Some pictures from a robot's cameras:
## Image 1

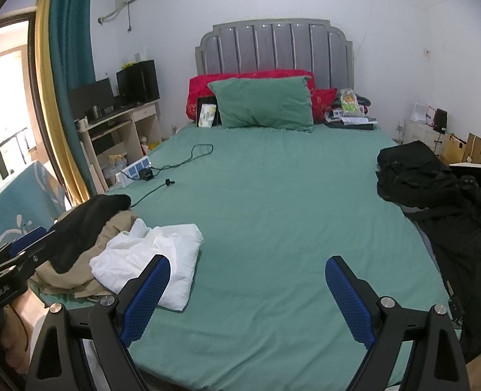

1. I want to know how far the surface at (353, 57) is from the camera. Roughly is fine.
approximately 135 cm
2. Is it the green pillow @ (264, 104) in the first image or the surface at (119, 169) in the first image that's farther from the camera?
the surface at (119, 169) in the first image
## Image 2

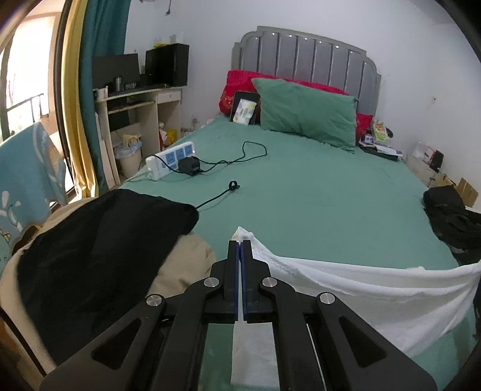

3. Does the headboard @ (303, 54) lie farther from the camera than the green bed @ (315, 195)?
yes
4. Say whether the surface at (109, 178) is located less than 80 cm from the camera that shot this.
no
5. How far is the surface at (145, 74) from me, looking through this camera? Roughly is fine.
approximately 129 cm
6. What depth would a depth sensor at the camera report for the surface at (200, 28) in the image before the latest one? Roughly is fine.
approximately 145 cm
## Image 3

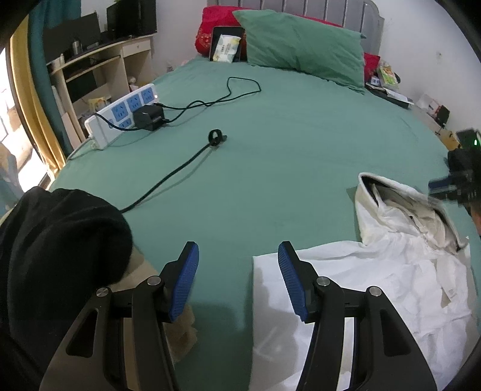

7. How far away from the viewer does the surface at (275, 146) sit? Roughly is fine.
approximately 29 cm
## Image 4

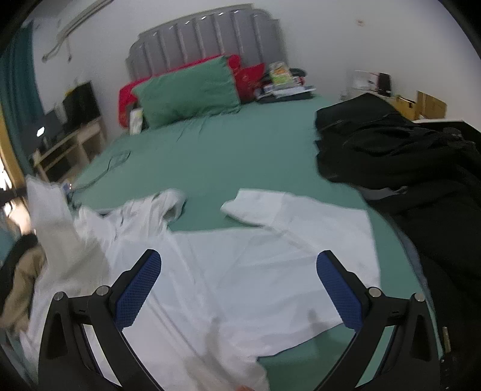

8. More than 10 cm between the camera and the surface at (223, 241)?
yes
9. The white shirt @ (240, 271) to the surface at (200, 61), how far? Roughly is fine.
approximately 131 cm
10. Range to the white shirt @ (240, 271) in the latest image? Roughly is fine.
approximately 23 cm
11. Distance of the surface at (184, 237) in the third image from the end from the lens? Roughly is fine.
approximately 27 cm
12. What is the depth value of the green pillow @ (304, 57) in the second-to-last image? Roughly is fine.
approximately 64 cm
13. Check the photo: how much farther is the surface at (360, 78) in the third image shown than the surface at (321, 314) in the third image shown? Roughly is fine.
approximately 56 cm
